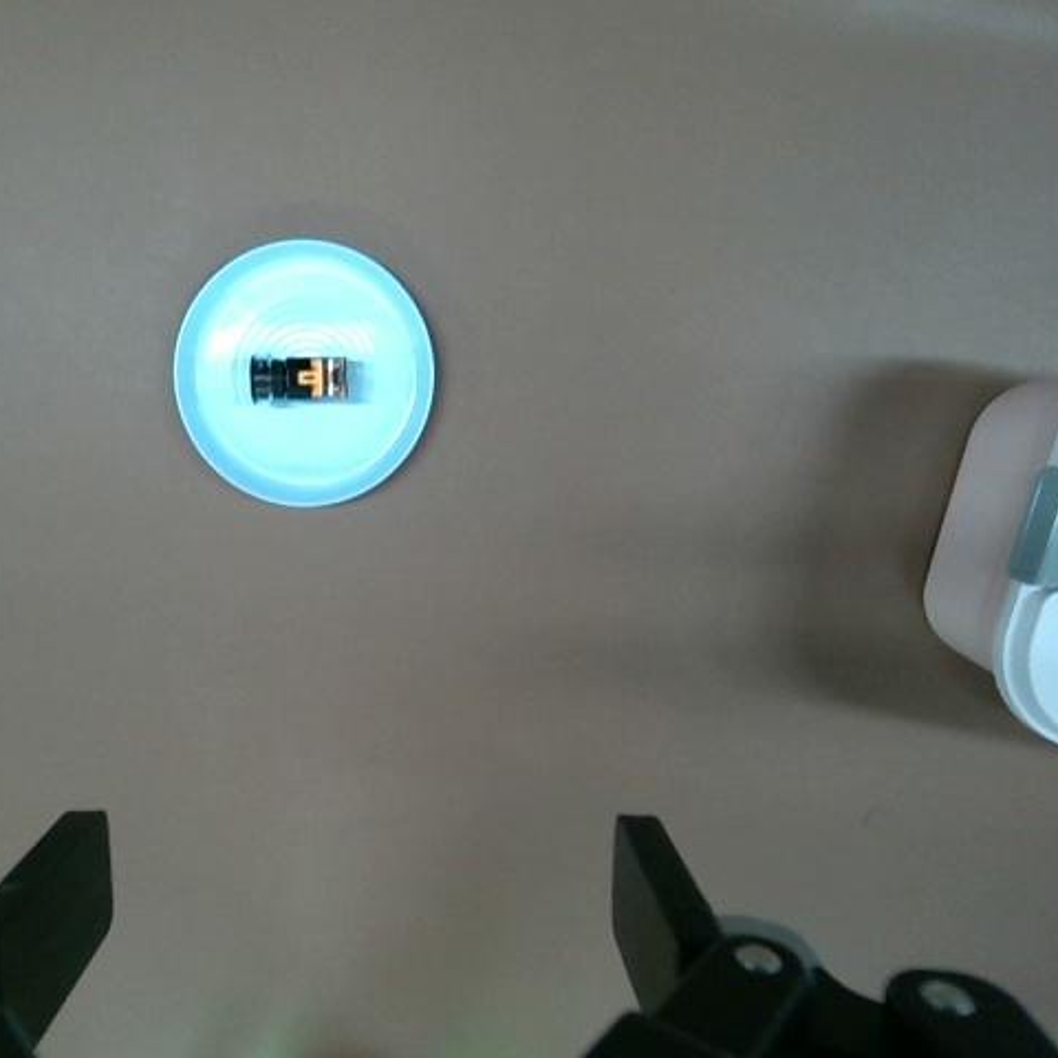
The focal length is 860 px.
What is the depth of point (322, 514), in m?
0.631
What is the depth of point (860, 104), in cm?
56.9
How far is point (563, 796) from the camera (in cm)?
65.4
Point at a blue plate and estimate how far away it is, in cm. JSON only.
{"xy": [305, 296], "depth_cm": 60.1}
